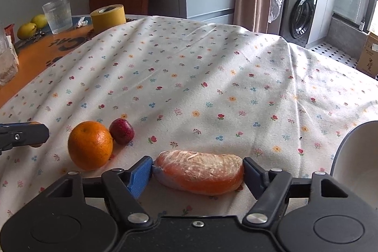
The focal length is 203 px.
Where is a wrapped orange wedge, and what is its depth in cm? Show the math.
Location: (199, 171)
Opposite edges: (152, 169), (243, 177)
Apparent size = sqrt((243 - 152)^2 + (177 - 169)^2) = 91 px
Physical size: about 5.9 cm
Depth = focal length * physical size / apparent size = 203 * 5.9 / 91 = 13.2 cm
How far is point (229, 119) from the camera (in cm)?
20.7
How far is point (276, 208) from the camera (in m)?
0.062
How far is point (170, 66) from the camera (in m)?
0.279
